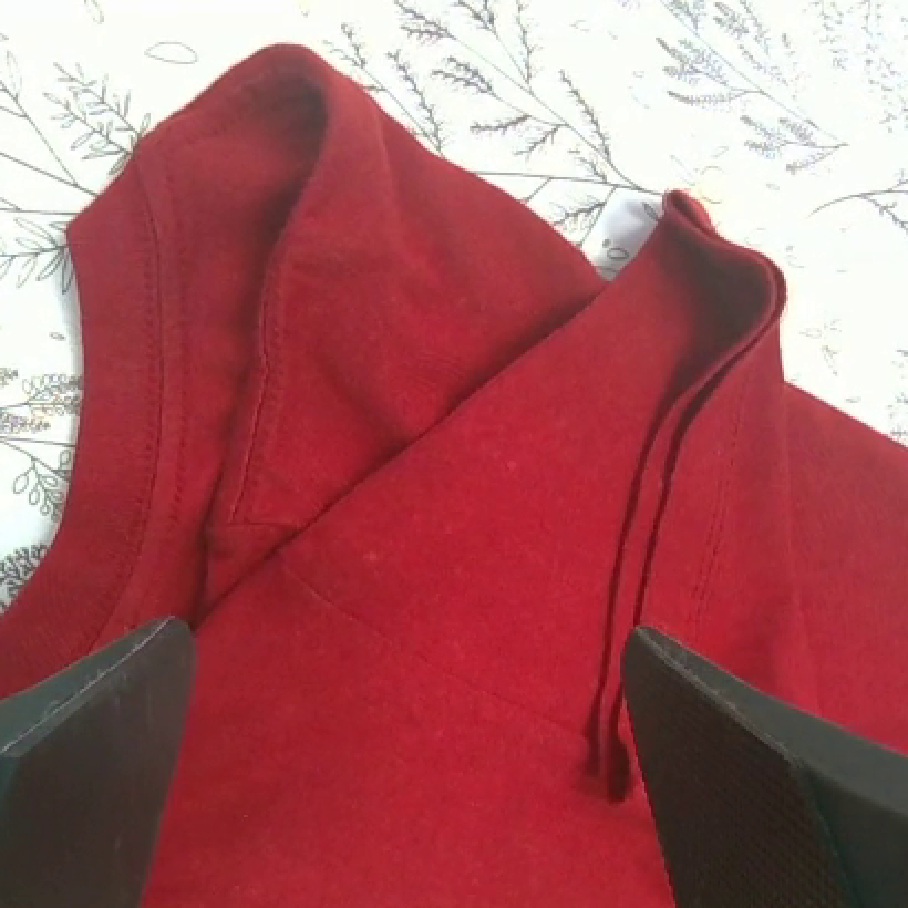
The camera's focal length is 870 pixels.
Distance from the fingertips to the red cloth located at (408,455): 7 cm.
